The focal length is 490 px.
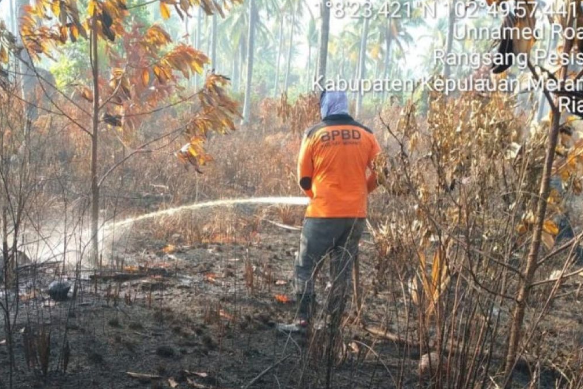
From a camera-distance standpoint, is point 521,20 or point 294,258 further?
point 294,258

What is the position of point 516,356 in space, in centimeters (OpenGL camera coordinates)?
(91, -66, -202)

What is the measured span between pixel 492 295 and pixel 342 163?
63.2 inches

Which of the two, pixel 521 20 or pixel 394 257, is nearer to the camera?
pixel 521 20

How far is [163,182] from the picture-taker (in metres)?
8.96

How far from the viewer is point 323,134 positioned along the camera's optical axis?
3.61 meters

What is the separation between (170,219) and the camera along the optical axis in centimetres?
646

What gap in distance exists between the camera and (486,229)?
3090mm

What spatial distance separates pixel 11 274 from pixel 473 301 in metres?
3.47

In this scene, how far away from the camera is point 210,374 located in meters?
2.81

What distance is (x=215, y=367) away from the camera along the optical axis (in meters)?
2.91

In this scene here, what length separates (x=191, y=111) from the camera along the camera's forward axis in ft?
56.4

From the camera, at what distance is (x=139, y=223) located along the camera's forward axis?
6.50 metres

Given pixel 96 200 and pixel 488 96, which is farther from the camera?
pixel 96 200

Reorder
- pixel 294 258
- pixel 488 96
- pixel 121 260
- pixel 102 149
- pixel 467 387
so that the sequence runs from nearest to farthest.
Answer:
1. pixel 467 387
2. pixel 488 96
3. pixel 121 260
4. pixel 294 258
5. pixel 102 149

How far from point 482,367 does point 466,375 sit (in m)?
0.23

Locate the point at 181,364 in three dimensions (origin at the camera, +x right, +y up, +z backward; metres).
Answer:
(-0.65, -1.01, -2.90)

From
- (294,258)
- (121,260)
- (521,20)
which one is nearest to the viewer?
(521,20)

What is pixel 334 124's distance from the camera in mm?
3655

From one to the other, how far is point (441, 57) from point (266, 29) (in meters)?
44.4

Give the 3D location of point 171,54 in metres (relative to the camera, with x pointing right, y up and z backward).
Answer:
(-0.99, 1.16, -4.00)

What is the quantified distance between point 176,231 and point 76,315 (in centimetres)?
290

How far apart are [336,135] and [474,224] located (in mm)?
1712
